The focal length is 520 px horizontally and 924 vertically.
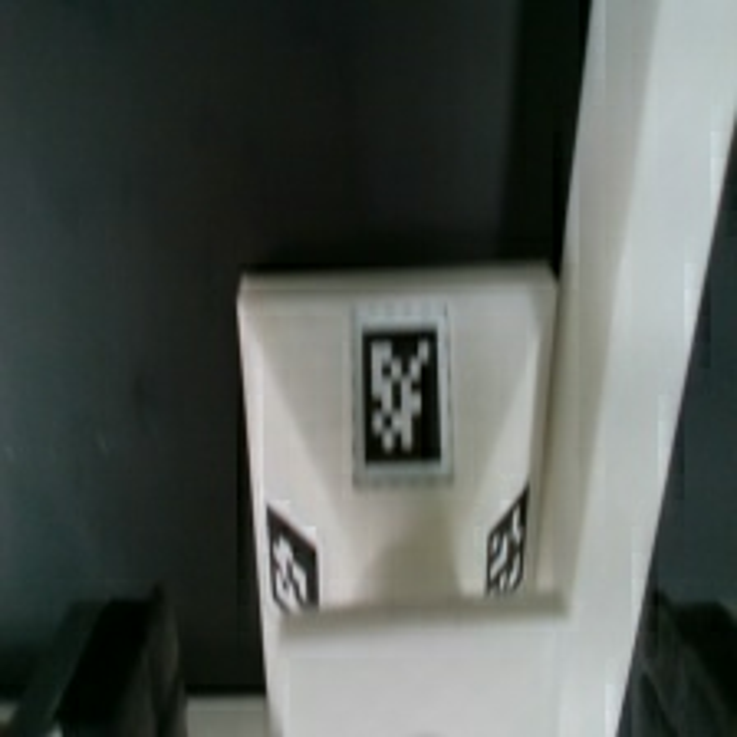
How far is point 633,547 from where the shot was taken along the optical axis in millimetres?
136

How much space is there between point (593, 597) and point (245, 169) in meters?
0.11

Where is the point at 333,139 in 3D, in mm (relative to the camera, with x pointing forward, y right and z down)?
(136, -10, -33)

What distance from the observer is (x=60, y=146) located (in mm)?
133

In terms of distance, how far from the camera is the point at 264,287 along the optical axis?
0.14m

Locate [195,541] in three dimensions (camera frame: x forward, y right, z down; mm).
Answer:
(165, -57, 32)

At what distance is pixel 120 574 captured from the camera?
16.7 centimetres

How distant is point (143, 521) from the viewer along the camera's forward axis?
0.16 metres

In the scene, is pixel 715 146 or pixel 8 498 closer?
pixel 715 146

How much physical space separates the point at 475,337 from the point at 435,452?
0.067ft

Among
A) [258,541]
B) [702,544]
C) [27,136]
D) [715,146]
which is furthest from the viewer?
[702,544]

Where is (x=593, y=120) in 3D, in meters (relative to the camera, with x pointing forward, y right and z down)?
(0.128, 0.054, -0.033)

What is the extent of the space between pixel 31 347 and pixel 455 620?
12.4cm

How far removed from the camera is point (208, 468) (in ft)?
0.52

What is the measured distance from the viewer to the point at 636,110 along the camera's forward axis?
110mm

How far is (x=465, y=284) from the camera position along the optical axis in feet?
0.47

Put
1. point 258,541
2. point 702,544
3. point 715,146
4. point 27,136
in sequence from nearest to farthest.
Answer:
point 715,146, point 27,136, point 258,541, point 702,544

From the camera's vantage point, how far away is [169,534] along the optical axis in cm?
16.4

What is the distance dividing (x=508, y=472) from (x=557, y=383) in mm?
20

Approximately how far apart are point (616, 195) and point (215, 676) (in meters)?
0.15

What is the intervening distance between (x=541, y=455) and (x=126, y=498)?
125 mm

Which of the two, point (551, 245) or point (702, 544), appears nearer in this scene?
point (551, 245)

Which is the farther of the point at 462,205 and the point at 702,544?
the point at 702,544
